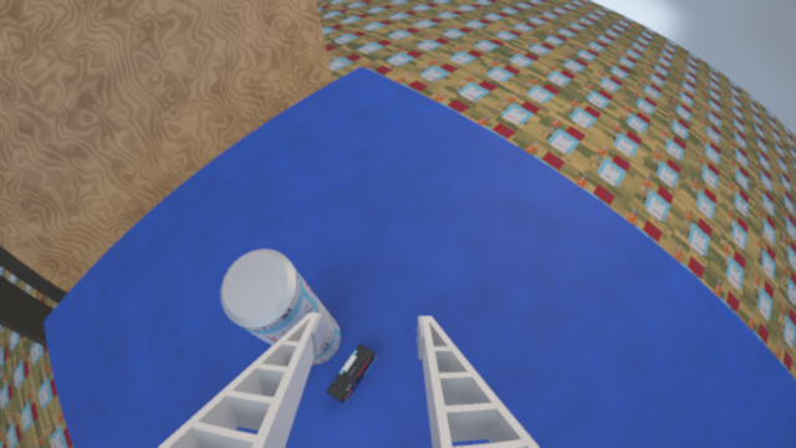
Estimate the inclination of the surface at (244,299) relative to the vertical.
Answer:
roughly 90°
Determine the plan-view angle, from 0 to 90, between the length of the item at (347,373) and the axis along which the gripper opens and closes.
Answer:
roughly 58°
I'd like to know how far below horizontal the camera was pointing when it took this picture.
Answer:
roughly 57°
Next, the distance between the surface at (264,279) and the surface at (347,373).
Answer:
roughly 0.123 m
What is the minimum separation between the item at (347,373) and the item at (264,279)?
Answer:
roughly 0.018 m
